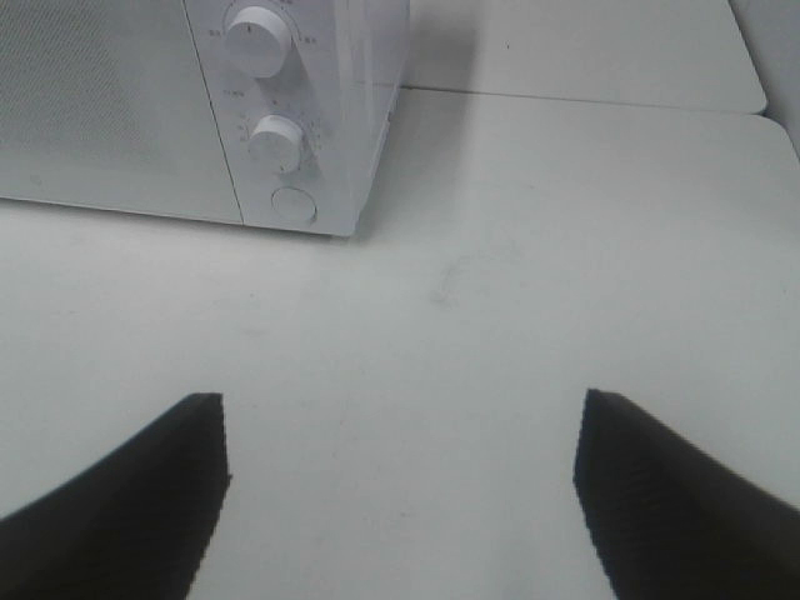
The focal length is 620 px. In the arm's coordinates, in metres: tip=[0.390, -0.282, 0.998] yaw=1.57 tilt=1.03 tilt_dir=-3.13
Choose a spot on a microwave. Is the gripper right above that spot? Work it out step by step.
Microwave: pixel (220, 111)
Going straight down, the gripper lands: below the picture
Error right in the picture ≈ -0.120 m
Error up in the picture ≈ 0.308 m
Picture right, in the arm's axes = (cos(yaw), sin(yaw)) = (cos(1.57), sin(1.57)) = (0.001, 1.000)
Picture up, in the arm's axes = (-sin(yaw), cos(yaw)) = (-1.000, 0.001)
Move = error right × picture right + error up × picture up = -0.120 × (0.001, 1.000) + 0.308 × (-1.000, 0.001) = (-0.308, -0.120) m
Goal = tip + move = (0.390, -0.282) + (-0.308, -0.120) = (0.082, -0.402) m
Length of the move = √((-0.308)² + (-0.120)²) = 0.331 m
Lined up (within 0.02 m)? 0.331 ≥ 0.02, so no
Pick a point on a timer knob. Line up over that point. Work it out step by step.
Timer knob: pixel (256, 34)
Going straight down, the gripper lands: below the picture
Error right in the picture ≈ -0.080 m
Error up in the picture ≈ 0.287 m
Picture right, in the arm's axes = (cos(yaw), sin(yaw)) = (cos(1.57), sin(1.57)) = (0.001, 1.000)
Picture up, in the arm's axes = (-sin(yaw), cos(yaw)) = (-1.000, 0.001)
Move = error right × picture right + error up × picture up = -0.080 × (0.001, 1.000) + 0.287 × (-1.000, 0.001) = (-0.287, -0.080) m
Goal = tip + move = (0.390, -0.282) + (-0.287, -0.080) = (0.103, -0.362) m
Length of the move = √((-0.287)² + (-0.080)²) = 0.298 m
Already lined up (within 0.02 m)? 0.298 ≥ 0.02, so no
